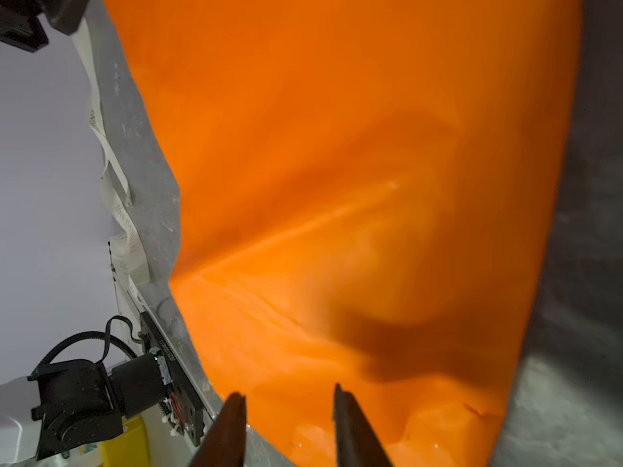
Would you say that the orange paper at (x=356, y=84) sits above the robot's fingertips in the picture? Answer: yes
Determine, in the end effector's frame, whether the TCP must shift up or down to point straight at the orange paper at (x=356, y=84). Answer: up
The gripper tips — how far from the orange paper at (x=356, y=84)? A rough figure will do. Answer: 3 in
